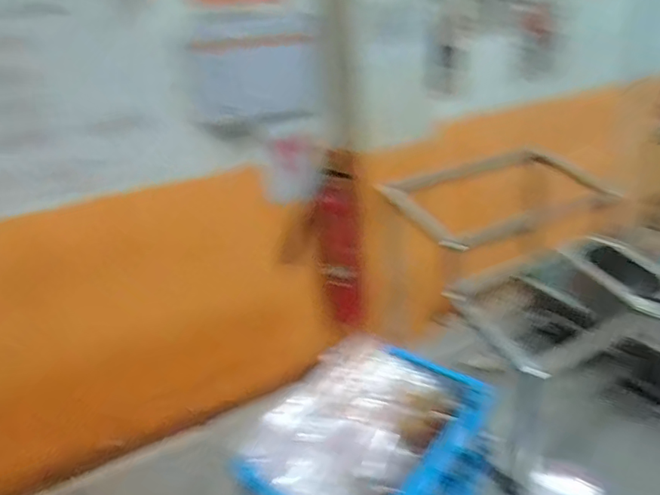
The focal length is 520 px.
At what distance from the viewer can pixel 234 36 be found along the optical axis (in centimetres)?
187.6

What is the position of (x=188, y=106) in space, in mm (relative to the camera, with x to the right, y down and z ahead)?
(-546, -541, 2009)

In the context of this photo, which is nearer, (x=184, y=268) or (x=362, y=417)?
(x=362, y=417)

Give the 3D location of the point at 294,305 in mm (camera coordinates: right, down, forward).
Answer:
(-144, 239, 2123)

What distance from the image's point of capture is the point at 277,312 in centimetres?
214.4

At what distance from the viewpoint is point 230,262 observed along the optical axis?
209.4 centimetres

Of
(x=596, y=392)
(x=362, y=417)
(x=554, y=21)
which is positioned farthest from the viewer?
(x=554, y=21)

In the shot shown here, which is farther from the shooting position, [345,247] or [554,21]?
[554,21]

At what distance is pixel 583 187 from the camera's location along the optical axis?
4.236 feet

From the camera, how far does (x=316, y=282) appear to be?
2.063 m

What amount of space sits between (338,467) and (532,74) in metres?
2.235

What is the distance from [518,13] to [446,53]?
352 millimetres

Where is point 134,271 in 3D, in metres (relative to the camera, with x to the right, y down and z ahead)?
(-0.787, 0.096, 2.106)

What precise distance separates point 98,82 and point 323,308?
1.178m

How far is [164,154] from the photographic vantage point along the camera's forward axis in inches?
76.25

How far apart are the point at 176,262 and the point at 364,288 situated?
76.1cm

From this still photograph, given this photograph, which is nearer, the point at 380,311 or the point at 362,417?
the point at 362,417

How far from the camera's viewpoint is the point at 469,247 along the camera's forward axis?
162.7cm

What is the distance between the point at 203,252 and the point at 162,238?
0.165m

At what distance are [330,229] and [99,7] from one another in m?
1.072

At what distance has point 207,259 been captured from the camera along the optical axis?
2078 millimetres

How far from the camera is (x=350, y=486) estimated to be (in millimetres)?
609

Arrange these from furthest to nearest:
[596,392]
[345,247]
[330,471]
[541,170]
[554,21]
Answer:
[554,21] → [345,247] → [541,170] → [596,392] → [330,471]
